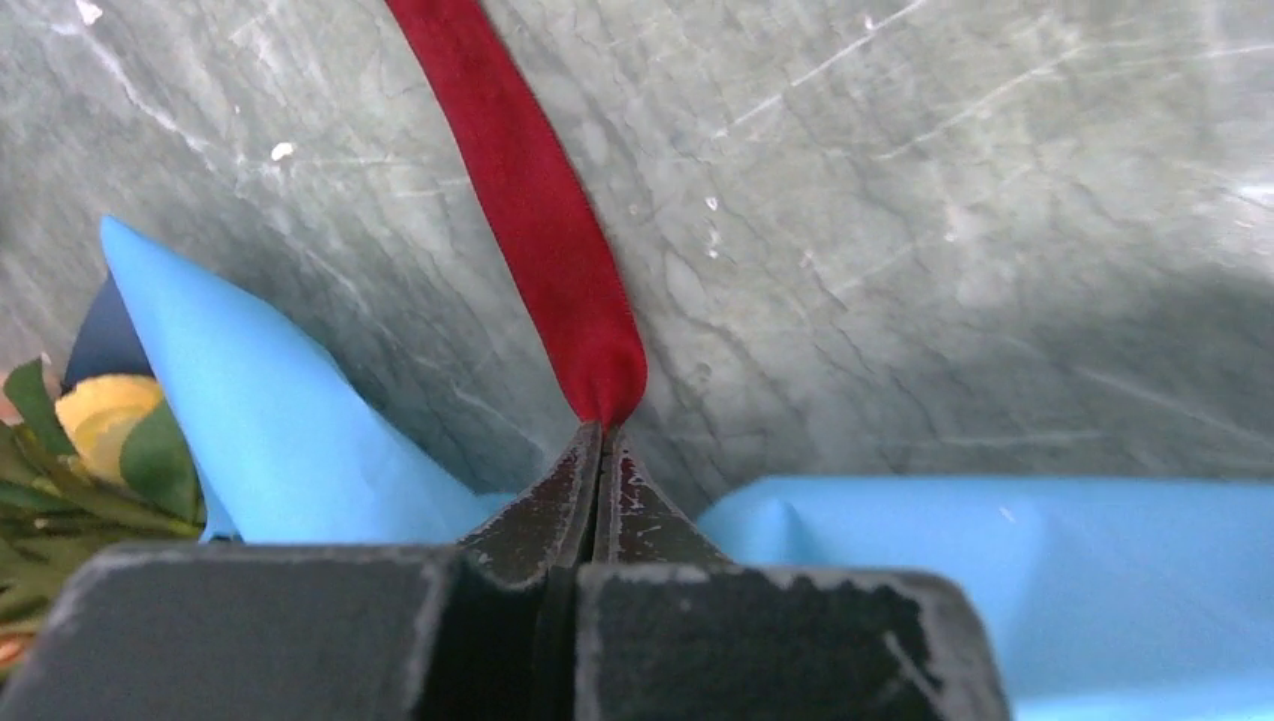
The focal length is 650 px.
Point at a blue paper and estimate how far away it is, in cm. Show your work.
Location: (316, 476)
Edges: (198, 470), (317, 345)
Size in pixels = √((317 − 198)² + (470 − 345)²) = 173 px
Actual size ≈ 3.8 cm
Distance = focal length × actual size / size in pixels = 650 × 3.8 / 173 = 14.3 cm
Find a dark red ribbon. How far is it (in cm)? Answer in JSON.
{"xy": [532, 199], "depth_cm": 15.9}
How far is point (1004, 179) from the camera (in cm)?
12.9
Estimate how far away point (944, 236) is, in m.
0.136
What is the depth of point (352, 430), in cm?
14.3
